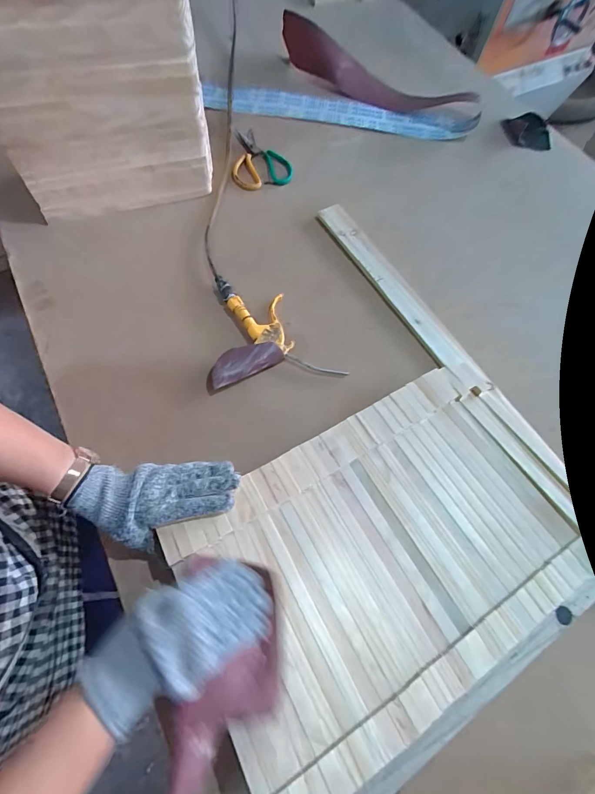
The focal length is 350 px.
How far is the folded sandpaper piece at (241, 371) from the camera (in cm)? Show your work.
Opposite edges: (206, 386), (282, 351)
Real size ≈ 12.8 cm
Apparent size = sqrt((282 - 206)^2 + (386 - 351)^2) = 84 px
Depth = focal length * real size / apparent size = 350 * 12.8 / 84 = 53.3 cm
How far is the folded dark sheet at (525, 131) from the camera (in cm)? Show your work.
Opposite edges: (503, 131), (549, 131)
Real size ≈ 11.0 cm
Apparent size = 549 - 503 = 46 px
Depth = focal length * real size / apparent size = 350 * 11.0 / 46 = 83.7 cm
